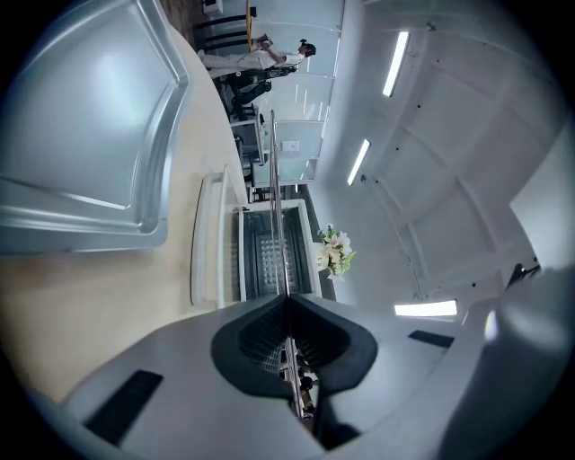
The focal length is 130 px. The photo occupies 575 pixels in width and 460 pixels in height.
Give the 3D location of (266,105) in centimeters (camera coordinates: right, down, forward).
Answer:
(-47.6, -286.0, 247.1)

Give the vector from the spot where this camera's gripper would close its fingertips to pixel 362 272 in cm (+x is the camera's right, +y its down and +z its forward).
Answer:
(209.7, 115.2, 332.0)

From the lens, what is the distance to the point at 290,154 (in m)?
3.806

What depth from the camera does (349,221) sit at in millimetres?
4091

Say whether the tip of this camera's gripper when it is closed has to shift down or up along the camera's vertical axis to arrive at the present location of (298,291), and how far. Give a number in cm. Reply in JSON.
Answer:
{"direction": "down", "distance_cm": 14.3}

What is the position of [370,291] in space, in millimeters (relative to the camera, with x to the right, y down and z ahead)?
(2272, 1690, 3185)

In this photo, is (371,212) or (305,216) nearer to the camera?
(305,216)

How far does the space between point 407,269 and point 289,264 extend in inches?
133.80

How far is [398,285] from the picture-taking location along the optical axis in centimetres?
256.0

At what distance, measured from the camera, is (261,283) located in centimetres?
41.6

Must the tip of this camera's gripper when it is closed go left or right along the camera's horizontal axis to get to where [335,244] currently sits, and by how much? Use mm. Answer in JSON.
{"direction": "right", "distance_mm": 191}

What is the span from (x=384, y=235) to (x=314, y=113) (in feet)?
11.805

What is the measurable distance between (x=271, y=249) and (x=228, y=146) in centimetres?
45.7

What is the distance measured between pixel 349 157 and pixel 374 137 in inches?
39.47

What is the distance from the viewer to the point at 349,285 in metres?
3.265

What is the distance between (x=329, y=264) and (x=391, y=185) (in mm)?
3594

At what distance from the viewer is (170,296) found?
0.164 m

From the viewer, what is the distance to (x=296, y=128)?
120.96 inches

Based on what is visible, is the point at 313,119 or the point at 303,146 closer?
the point at 313,119

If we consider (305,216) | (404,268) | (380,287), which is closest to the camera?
(305,216)

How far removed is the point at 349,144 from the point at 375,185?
57.68 inches

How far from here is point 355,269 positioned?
347.0 centimetres

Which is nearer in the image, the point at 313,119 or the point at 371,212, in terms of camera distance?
the point at 313,119

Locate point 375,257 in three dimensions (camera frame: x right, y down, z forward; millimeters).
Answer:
(2476, 776, 3367)

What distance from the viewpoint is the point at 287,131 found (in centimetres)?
314.6

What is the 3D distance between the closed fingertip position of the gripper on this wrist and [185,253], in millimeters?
225

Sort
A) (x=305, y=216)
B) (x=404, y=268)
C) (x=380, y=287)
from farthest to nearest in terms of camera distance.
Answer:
(x=380, y=287), (x=404, y=268), (x=305, y=216)
